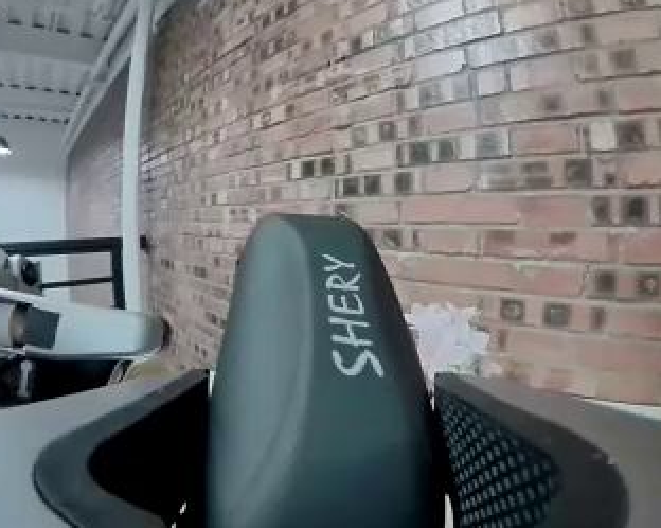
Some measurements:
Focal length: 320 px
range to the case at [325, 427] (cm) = 7
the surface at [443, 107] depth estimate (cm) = 58
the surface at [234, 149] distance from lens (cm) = 106
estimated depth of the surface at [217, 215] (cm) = 118
